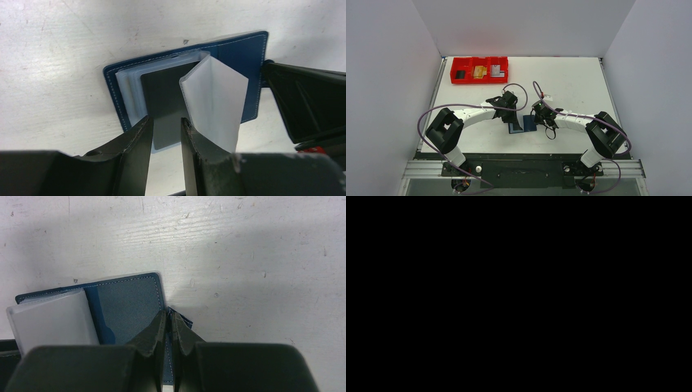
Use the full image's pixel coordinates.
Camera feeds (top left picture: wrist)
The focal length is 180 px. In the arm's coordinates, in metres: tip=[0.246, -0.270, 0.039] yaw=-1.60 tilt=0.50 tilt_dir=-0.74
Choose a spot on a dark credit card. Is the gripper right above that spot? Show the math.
Dark credit card: at (163, 98)
Going straight down, the gripper lands at: (158, 105)
Error right in the image ≈ 0.006 m
Error up in the image ≈ 0.007 m
Image right, in the arm's axes = (cos(yaw), sin(yaw)) = (cos(-1.60), sin(-1.60)) = (-0.029, -1.000)
Image up, in the arm's axes = (-sin(yaw), cos(yaw)) = (1.000, -0.029)
Move = error right × image right + error up × image up = 0.006 × (-0.029, -1.000) + 0.007 × (1.000, -0.029) = (0.007, -0.006) m
Goal = tip + move = (0.246, -0.270) + (0.007, -0.006) = (0.253, -0.276) m
Distance to move = √(0.007² + (-0.006)²) = 0.009 m
Lined up (within 0.02 m)? 0.009 < 0.02, so yes
